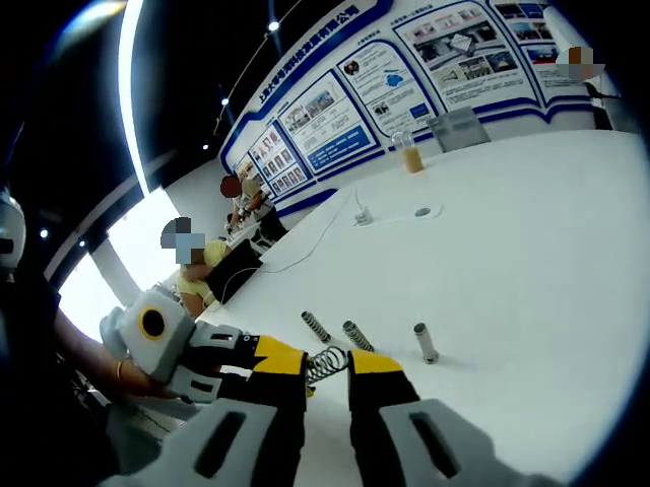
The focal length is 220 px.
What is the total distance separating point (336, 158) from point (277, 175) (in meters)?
1.344

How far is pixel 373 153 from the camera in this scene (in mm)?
2243

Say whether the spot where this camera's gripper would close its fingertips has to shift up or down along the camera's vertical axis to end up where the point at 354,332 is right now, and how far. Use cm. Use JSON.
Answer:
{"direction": "down", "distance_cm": 2.7}

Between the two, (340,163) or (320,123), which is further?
(340,163)

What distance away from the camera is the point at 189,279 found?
90.8 cm

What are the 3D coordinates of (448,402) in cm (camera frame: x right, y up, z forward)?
(10.8, -13.6, 13.3)

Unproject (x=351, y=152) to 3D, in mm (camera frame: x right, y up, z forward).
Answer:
(283, 1191, 2396)

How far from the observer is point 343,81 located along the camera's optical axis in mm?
1759

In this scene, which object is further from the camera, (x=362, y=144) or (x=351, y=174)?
(x=351, y=174)

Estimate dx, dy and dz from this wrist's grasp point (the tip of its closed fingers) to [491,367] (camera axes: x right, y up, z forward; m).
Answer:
(0.147, -0.047, 0.007)

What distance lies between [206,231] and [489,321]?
4.891 meters

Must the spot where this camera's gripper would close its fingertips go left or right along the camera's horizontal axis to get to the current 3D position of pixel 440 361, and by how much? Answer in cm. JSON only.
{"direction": "right", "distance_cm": 11.0}

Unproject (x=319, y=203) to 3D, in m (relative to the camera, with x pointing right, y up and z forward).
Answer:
(-0.149, 0.766, 3.407)

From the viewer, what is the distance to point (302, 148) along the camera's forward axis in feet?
9.100

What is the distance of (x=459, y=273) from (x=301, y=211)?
12.240ft

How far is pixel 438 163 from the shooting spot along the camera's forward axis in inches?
28.18

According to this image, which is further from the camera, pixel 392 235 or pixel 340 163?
pixel 340 163

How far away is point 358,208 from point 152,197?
4.685 meters

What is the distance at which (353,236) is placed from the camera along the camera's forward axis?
0.560 meters

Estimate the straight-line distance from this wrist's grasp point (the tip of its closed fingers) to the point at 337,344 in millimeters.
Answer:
166

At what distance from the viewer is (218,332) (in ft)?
0.537

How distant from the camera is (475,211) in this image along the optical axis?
34.4 centimetres

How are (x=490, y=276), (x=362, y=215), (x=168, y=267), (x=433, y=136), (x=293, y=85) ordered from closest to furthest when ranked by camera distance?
1. (x=490, y=276)
2. (x=362, y=215)
3. (x=433, y=136)
4. (x=293, y=85)
5. (x=168, y=267)

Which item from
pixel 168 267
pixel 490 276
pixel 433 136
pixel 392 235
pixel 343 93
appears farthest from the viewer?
pixel 168 267

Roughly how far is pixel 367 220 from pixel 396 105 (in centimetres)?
183.4

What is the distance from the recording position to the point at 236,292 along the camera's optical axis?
697 mm

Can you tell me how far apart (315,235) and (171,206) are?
445.1cm
